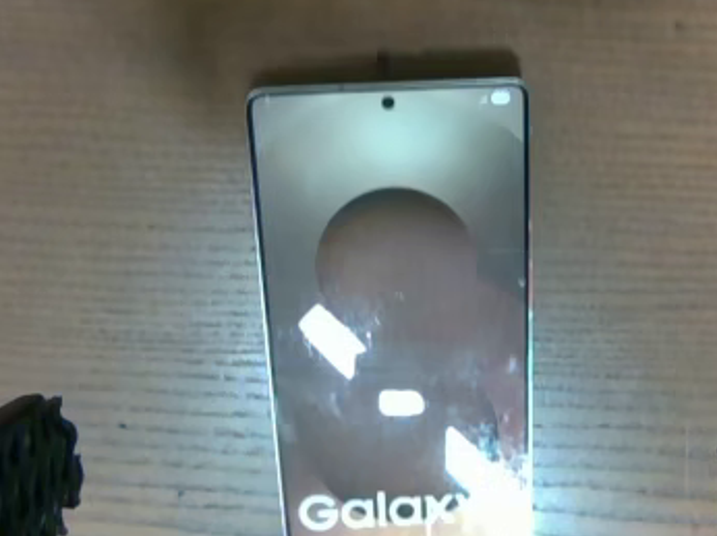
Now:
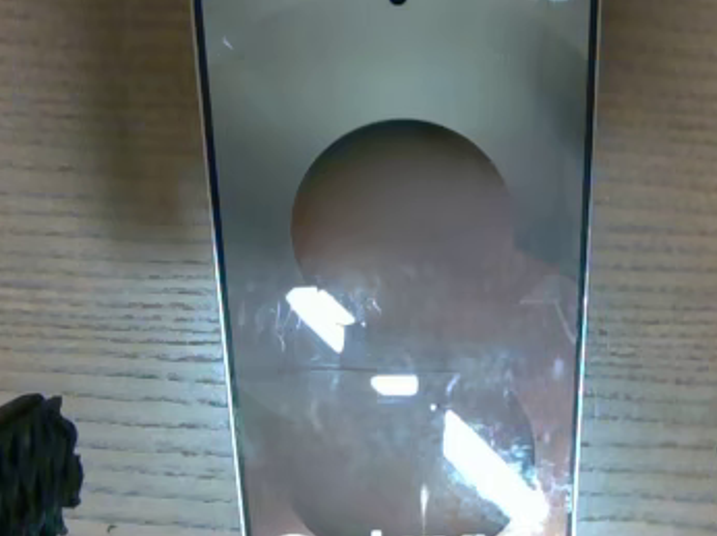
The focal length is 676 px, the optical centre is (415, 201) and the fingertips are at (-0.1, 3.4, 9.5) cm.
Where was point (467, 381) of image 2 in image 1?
[445, 377]
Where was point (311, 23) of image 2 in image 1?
[329, 122]
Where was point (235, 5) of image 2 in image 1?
[275, 111]
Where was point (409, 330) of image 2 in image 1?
[402, 340]
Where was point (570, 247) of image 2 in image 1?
[517, 278]
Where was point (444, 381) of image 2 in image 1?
[428, 378]
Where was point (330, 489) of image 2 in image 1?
[346, 459]
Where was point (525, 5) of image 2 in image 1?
[477, 107]
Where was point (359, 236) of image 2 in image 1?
[366, 273]
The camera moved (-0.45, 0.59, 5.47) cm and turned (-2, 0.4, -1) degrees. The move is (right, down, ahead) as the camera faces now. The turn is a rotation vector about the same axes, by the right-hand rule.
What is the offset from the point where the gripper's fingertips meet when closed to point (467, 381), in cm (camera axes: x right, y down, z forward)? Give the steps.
Match in image 1: (445, 377)
Lens distortion: small
Without the rotation = (445, 377) rotated by (2, -0.4, 1) degrees = (437, 352)
Disparity in x = 437 - 467 = -30 px
Pixels from centre = 437 - 415 = 22 px
Depth = (focal length × move right - pixels from centre × move ahead) / disparity = (676 × (-0.45) - 22 × 5.47) / (-30) = (-304.2 - 120.34) / (-30) = -424.54 / (-30) = 14.2 cm
Right of the camera = (x - centre x) × depth / focal length = (467 - 415) × 14.2 / 676 = 1.1 cm
Down from the camera = (y - centre y) × depth / focal length = (381 - 201) × 14.2 / 676 = 3.8 cm
From the fingertips = (right, down, depth) - fingertips = (1.1, 3.8, 14.2) - (-0.1, 3.4, 9.5) = (1.2, 0.4, 4.7) cm
Is that point where the fingertips would close? no
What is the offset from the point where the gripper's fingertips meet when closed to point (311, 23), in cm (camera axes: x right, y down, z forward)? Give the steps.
Match in image 1: (329, 122)
Lens distortion: small
Without the rotation = (329, 122) rotated by (2, -0.4, 1) degrees = (325, 96)
Disparity in y = 96 - 23 = 73 px
Pixels from centre = 96 - 201 = -105 px
Depth = (focal length × move down - pixels from centre × move ahead) / disparity = (676 × 0.59 - (-105) × 5.47) / 73 = (398.84 - (-574.35)) / 73 = 973.19 / 73 = 13.3 cm
Right of the camera = (x - centre x) × depth / focal length = (311 - 415) × 13.3 / 676 = -2.0 cm
Down from the camera = (y - centre y) × depth / focal length = (23 - 201) × 13.3 / 676 = -3.5 cm
From the fingertips = (right, down, depth) - fingertips = (-2.0, -3.5, 13.3) - (-0.1, 3.4, 9.5) = (-1.9, -6.9, 3.8) cm
Is that point where the fingertips would close? no
